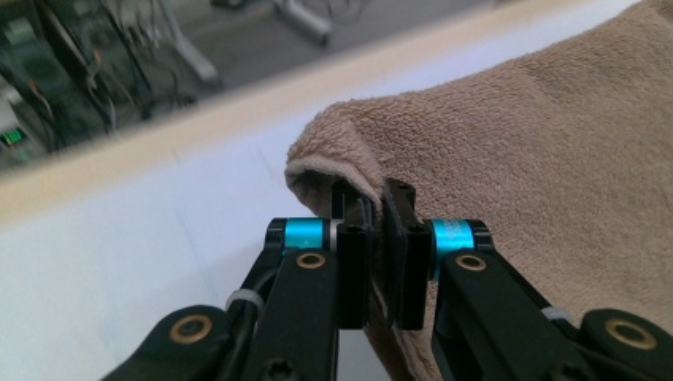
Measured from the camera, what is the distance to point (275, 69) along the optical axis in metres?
1.439

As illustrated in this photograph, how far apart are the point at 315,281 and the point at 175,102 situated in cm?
144.6

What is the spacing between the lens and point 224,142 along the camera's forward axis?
0.283 meters

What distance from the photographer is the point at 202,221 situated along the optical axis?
233mm

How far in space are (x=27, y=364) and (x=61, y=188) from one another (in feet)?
0.431

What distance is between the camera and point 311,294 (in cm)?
6.2

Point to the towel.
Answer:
(556, 159)

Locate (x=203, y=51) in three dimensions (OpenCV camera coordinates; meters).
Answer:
(-0.599, -0.627, 1.547)

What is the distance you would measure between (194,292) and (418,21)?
1.730 m

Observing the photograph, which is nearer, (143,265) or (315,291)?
(315,291)

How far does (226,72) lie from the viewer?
4.719 feet

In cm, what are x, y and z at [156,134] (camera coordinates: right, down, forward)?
(-15.7, -4.9, 29.9)

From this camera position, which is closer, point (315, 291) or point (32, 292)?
point (315, 291)

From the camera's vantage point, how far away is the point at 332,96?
1.040 ft

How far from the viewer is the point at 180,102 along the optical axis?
1.322 metres

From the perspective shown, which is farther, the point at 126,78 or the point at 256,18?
the point at 256,18

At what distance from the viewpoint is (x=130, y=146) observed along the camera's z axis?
0.287 metres

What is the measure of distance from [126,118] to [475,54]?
1307mm

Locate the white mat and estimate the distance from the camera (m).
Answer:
(119,262), 0.215 m
